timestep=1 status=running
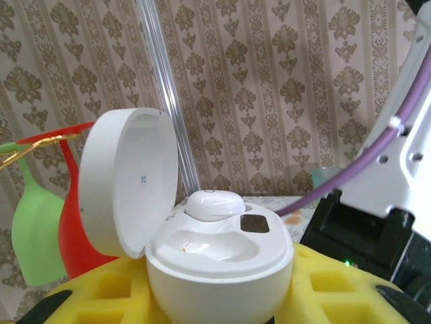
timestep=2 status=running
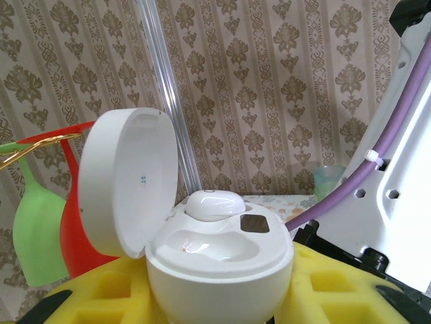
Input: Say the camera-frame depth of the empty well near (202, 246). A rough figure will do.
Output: The depth is 7 cm.
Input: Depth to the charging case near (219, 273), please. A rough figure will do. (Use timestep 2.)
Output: 5 cm from the camera.
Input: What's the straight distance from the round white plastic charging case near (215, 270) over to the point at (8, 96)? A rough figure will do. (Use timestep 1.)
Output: About 60 cm.
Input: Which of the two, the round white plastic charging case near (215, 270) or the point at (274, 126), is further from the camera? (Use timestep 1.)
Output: The point at (274, 126) is further.
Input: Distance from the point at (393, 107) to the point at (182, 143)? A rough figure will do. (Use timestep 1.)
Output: About 78 cm.
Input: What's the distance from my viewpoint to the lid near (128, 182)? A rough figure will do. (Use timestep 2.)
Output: About 7 cm.
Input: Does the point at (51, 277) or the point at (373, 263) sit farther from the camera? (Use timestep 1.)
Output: It's the point at (51, 277).
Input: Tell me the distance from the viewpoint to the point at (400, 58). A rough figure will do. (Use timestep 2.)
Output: 19 cm.
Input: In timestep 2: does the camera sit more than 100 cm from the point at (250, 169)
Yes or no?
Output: No
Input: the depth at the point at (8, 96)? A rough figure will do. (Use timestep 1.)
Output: 49 cm from the camera.
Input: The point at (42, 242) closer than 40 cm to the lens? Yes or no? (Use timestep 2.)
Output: Yes
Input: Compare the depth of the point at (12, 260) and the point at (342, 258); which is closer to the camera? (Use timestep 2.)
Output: The nearer one is the point at (342, 258).
